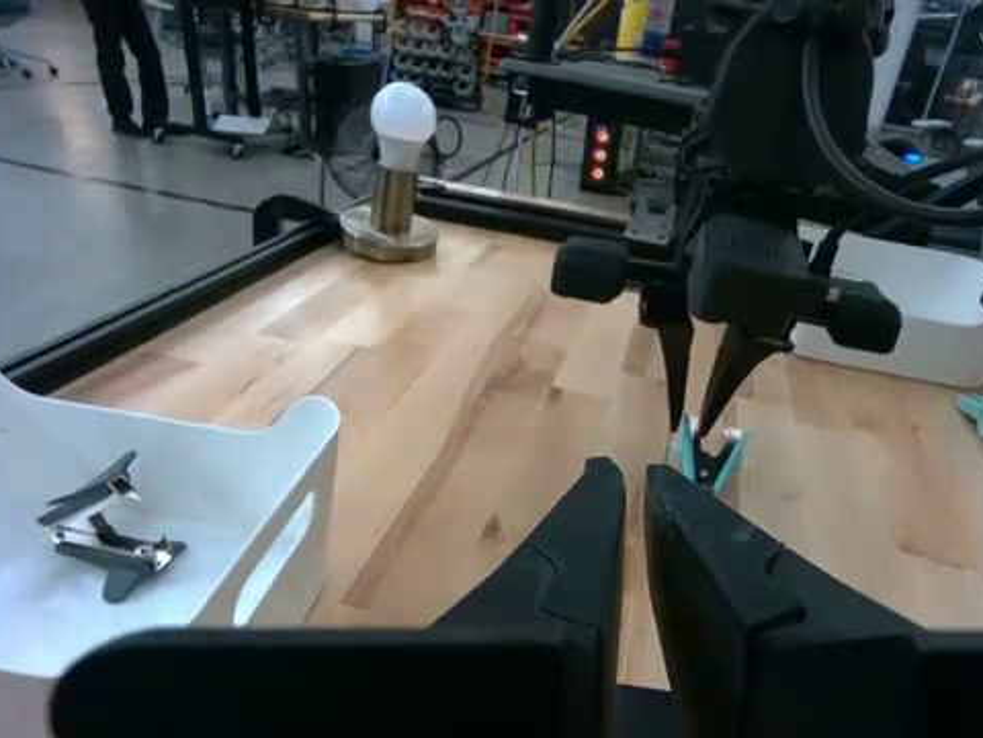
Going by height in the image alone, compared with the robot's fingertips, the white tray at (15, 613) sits lower.
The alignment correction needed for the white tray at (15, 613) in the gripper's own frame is 9.6 inches to the left and 5.2 inches down.
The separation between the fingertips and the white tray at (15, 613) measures 11.9 inches.
